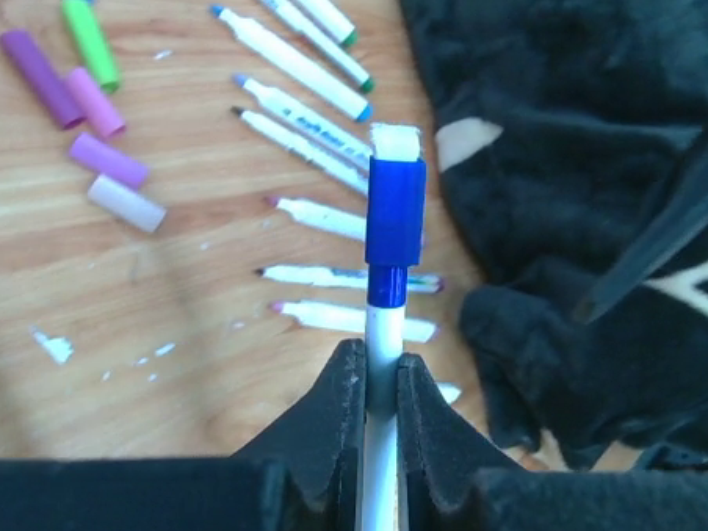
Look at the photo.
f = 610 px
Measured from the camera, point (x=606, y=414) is 32.2 cm away.
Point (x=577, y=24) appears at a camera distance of 37.8 cm.
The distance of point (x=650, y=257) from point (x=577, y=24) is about 26.3 cm.
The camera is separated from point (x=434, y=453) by 8.3 cm.
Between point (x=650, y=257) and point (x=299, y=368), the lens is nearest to point (x=650, y=257).
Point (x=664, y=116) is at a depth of 35.2 cm.
